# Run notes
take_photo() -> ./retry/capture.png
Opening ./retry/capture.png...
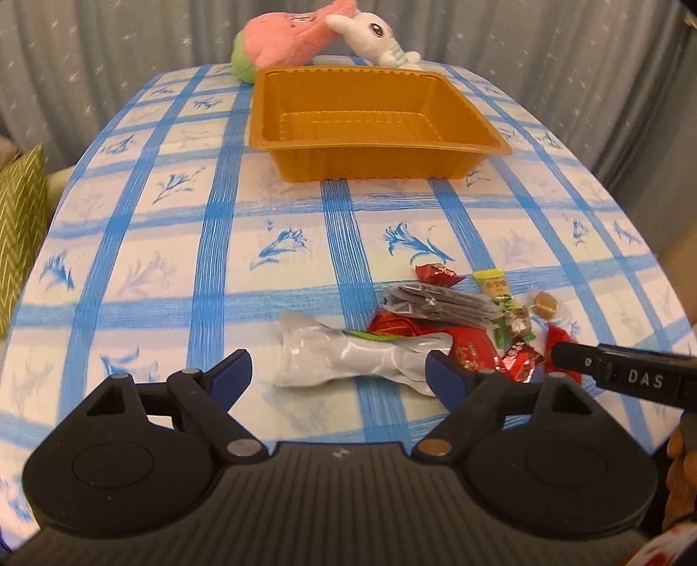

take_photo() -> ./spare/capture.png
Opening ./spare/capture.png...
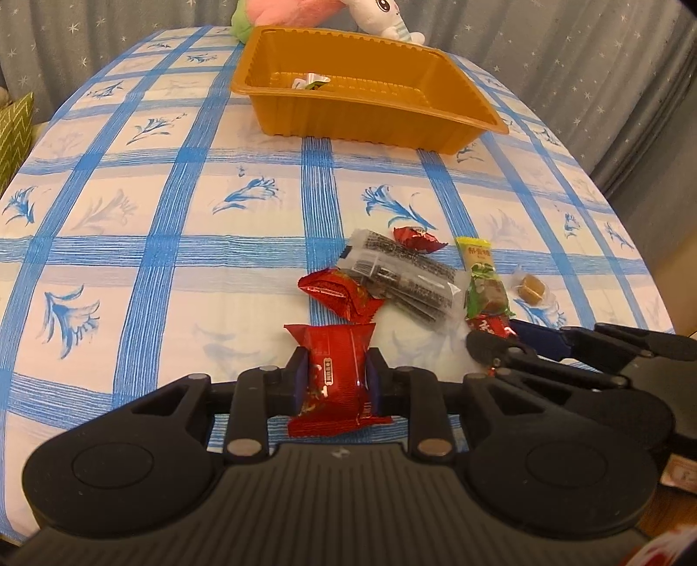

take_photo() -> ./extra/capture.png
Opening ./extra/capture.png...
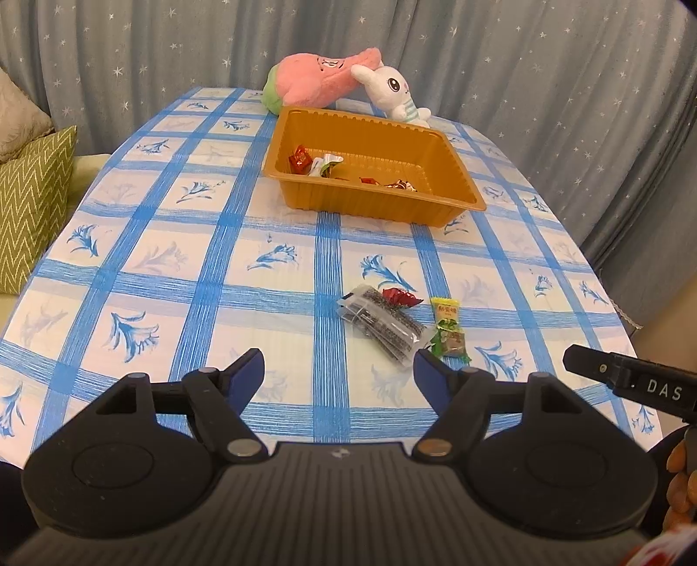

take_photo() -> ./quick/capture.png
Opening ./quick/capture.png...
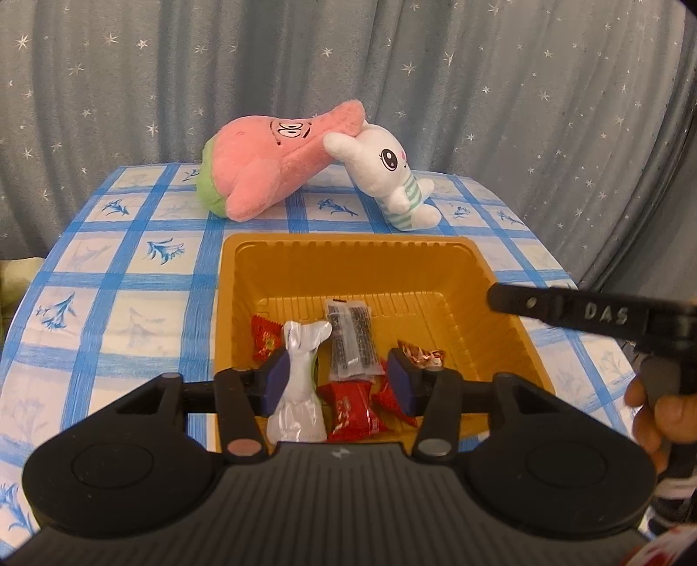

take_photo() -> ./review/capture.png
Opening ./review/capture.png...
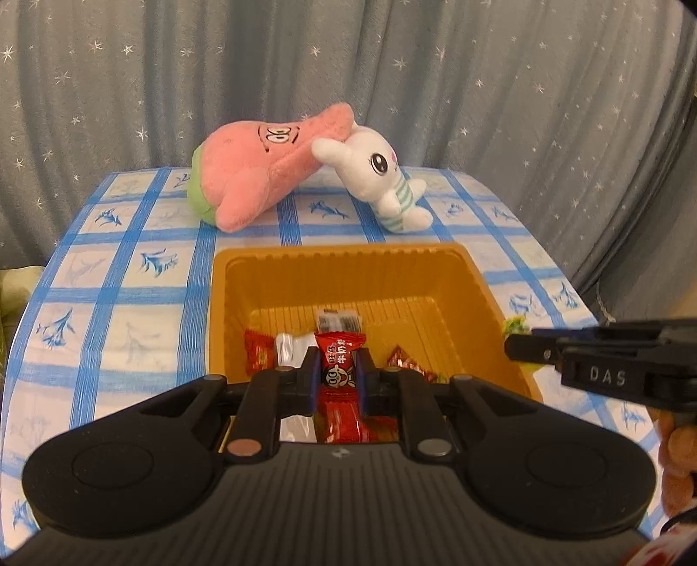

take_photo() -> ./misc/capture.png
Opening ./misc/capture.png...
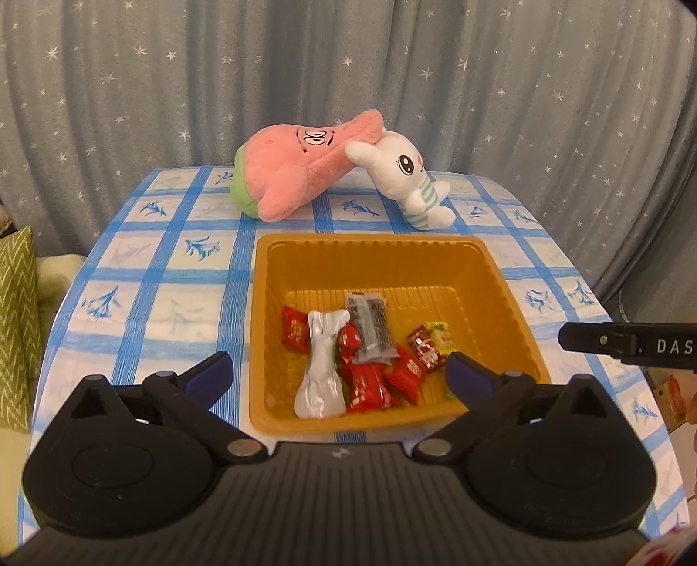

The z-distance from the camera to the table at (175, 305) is 345 millimeters.
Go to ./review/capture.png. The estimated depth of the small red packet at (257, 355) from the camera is 275 millimeters.
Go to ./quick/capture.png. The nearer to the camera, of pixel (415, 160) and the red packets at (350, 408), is the red packets at (350, 408).
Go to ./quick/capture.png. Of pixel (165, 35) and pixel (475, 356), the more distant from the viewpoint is pixel (165, 35).
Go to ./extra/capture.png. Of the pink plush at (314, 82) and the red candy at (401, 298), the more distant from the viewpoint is the pink plush.
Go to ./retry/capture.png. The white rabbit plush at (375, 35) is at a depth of 422 millimeters.
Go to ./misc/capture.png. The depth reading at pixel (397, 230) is 496 millimeters.
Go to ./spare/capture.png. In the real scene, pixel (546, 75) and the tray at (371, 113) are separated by 985 millimeters, point to point.
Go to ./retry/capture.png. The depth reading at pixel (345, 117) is 411 millimeters.
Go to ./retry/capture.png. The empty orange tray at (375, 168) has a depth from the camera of 317 millimeters.
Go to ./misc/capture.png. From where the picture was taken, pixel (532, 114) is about 633 millimeters away.
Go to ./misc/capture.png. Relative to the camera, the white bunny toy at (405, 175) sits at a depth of 417 millimeters.
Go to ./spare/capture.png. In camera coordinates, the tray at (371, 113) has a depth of 266 millimeters.
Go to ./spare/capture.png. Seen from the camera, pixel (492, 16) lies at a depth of 589 millimeters.
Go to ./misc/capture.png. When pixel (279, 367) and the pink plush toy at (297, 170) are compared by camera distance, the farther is the pink plush toy at (297, 170).
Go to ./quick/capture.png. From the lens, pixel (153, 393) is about 80 millimeters away.
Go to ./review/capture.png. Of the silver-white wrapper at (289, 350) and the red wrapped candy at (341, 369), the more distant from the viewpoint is the silver-white wrapper.
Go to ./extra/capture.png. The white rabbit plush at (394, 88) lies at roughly 526 millimeters from the camera.
